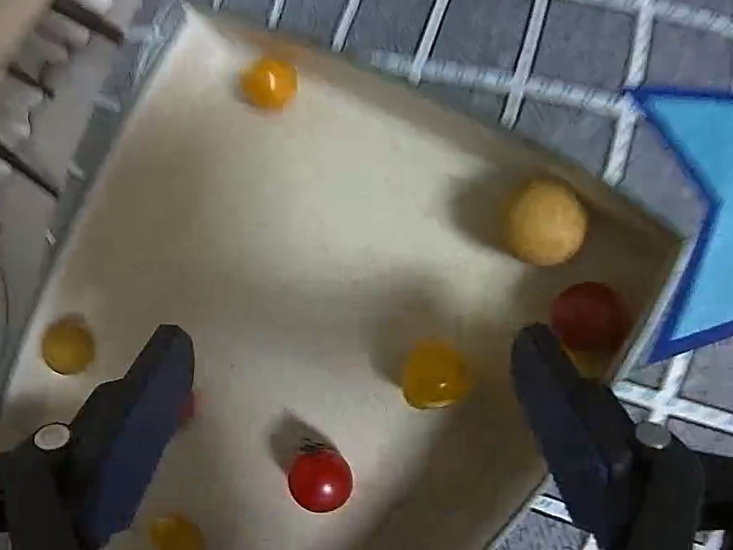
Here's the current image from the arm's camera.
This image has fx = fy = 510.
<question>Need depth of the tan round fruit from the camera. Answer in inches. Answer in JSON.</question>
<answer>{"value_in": 5.2}</answer>
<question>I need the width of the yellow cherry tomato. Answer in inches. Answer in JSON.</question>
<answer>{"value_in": 0.8}</answer>
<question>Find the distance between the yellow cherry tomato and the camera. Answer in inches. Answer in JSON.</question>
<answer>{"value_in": 5.5}</answer>
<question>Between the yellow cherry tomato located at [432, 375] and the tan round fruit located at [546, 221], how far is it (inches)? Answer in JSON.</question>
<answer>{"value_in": 2.1}</answer>
